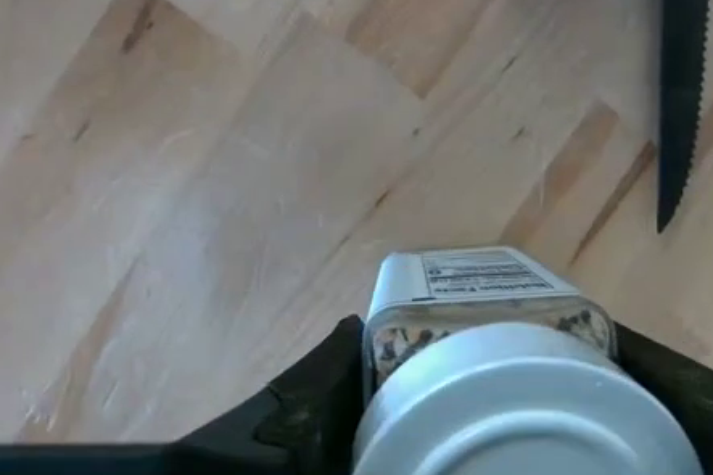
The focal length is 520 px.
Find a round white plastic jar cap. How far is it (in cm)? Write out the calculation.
Position in the image: (515, 441)
Endpoints: (358, 429), (681, 429)
Apparent size = 681 - 358 = 323 px
Actual size: about 4.0 cm
Depth = focal length * actual size / apparent size = 520 * 4.0 / 323 = 6.4 cm
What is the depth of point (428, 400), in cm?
6.2
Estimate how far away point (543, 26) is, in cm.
15.8
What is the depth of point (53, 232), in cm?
14.9
